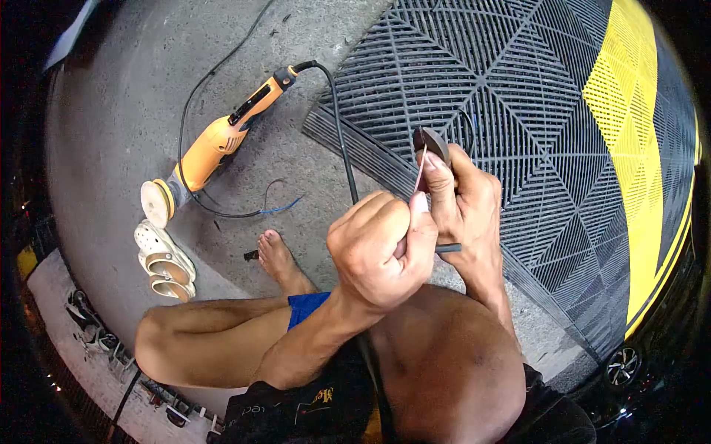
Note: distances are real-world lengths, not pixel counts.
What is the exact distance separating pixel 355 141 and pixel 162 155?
516mm

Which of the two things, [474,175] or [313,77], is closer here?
[474,175]

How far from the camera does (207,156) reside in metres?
0.322

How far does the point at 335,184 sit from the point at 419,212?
0.287 m

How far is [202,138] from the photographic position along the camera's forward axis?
0.311 m

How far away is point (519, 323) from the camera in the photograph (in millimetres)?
579

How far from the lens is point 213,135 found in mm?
305

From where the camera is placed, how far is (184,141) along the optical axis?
39.4 centimetres

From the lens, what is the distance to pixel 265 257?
47.7 centimetres

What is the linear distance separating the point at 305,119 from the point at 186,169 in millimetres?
250

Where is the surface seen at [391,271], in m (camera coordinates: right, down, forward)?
(0.019, 0.035, 0.141)

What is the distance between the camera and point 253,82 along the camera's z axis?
1.115ft

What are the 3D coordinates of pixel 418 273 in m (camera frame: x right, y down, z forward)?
(0.039, 0.038, 0.146)

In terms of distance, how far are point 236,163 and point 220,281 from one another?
373 mm

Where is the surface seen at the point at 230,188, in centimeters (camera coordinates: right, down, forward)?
(-28.3, -6.1, 43.5)

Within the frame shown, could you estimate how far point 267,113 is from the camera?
1.192 ft

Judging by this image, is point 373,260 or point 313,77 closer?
point 373,260

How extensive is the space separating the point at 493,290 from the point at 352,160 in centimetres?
29.8

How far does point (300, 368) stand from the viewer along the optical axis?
7.93 inches

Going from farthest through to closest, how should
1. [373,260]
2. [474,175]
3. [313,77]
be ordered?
1. [313,77]
2. [474,175]
3. [373,260]

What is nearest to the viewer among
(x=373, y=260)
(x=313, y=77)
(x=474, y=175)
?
(x=373, y=260)

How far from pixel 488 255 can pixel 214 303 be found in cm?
38.8

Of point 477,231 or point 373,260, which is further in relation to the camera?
point 477,231
